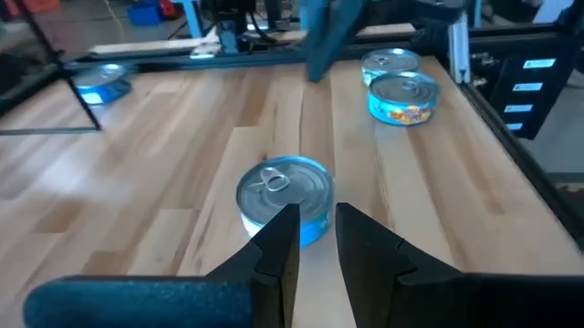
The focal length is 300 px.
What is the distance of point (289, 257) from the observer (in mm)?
68

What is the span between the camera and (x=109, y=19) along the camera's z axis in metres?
4.22

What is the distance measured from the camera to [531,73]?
0.51m

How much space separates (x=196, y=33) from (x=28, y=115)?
125.1 centimetres

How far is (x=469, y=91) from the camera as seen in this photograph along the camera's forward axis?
413 mm

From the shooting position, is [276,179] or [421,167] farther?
[421,167]

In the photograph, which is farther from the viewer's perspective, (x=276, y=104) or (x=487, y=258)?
(x=276, y=104)

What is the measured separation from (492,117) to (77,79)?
24.96 inches

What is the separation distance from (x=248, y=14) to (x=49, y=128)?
1.236 feet

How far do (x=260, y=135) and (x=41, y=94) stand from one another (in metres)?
0.46

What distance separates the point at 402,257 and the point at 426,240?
0.659 feet

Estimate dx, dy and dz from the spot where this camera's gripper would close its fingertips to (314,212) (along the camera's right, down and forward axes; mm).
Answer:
(5, 15, 107)

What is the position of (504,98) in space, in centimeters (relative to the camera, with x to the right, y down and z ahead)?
(39.3, -12.7, 54.6)

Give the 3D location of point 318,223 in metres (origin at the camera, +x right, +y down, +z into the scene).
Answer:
(0.019, 0.043, 0.224)

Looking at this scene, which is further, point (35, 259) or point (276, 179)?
point (35, 259)

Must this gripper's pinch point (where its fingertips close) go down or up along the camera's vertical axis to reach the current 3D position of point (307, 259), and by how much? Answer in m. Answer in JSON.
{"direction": "down", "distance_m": 0.056}

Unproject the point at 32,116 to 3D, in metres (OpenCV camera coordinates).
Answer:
(-0.426, -0.082, 0.476)

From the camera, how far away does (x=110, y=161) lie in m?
0.36

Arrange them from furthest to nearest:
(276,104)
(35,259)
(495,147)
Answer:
1. (276,104)
2. (495,147)
3. (35,259)

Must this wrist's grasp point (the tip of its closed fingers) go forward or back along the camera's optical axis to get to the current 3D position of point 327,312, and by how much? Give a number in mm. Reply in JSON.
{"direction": "forward", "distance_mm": 97}

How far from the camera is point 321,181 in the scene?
0.767 feet

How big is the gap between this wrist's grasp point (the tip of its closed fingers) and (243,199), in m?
0.13

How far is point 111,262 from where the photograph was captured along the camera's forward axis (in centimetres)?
25.3

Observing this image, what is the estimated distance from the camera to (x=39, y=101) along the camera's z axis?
516 millimetres

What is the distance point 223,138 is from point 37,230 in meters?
0.21

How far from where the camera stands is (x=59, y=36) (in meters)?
3.75

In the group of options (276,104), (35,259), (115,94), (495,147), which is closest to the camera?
(35,259)
